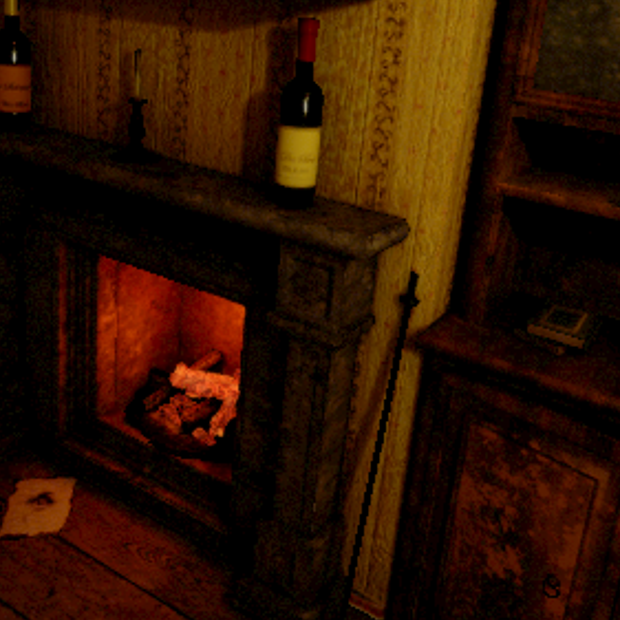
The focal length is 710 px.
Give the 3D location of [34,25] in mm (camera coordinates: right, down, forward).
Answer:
(-919, -966, 2317)

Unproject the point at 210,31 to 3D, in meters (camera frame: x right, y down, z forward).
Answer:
(-0.28, -0.80, 1.94)

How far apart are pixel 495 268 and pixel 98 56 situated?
1.40 m

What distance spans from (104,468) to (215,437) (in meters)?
0.40

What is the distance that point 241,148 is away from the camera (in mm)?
2007

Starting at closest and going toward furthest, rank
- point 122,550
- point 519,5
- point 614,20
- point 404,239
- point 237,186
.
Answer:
point 614,20 < point 519,5 < point 404,239 < point 237,186 < point 122,550

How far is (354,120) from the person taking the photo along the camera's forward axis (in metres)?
1.78

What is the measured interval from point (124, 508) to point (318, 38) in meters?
1.74

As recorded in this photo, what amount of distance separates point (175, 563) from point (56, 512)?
47cm

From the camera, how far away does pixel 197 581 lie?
2350mm

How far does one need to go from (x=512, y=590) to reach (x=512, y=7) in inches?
57.1

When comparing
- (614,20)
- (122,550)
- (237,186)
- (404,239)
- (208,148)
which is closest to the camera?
(614,20)

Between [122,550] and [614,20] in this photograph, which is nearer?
[614,20]

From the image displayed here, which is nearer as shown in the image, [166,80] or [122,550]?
[166,80]

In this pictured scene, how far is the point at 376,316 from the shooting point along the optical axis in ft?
6.34

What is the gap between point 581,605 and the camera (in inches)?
68.7

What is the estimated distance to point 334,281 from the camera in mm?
1764

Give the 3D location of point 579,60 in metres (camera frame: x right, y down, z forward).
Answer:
(0.63, -0.58, 1.53)

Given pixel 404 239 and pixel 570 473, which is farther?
pixel 404 239

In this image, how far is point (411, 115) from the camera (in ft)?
5.56

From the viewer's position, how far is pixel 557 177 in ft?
6.11

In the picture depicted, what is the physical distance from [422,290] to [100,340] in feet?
4.53

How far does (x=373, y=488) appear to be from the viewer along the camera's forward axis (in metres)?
2.12
